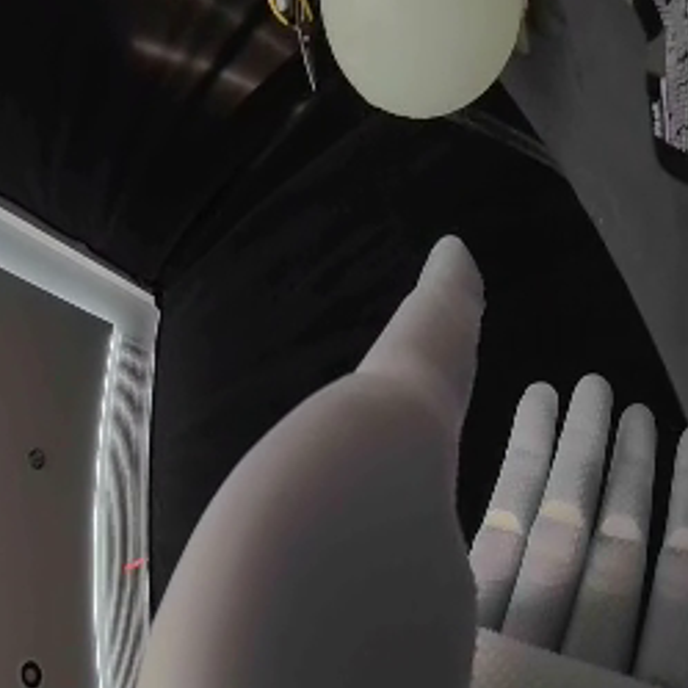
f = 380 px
Between the surface at x=501, y=332 and the surface at x=327, y=324, the greater distance from the camera belongs to the surface at x=327, y=324.
From the viewpoint, the surface at x=142, y=308 is farther than the surface at x=125, y=186 by approximately 0.31 m.
Of the pair the surface at x=390, y=283 and the surface at x=263, y=131, the one farther out is the surface at x=263, y=131.
Between the surface at x=263, y=131 and the surface at x=125, y=186, the distance is 0.62 m.
Measured from the camera, the surface at x=167, y=559 is 1.25 m away.
